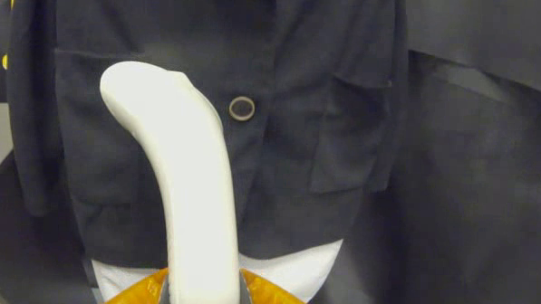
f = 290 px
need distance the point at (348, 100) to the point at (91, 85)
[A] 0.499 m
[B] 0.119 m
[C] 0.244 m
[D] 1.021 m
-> C
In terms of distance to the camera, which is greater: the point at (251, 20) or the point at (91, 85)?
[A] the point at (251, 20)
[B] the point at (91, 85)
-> A
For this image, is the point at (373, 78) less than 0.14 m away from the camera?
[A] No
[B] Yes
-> A
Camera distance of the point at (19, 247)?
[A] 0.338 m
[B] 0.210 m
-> B
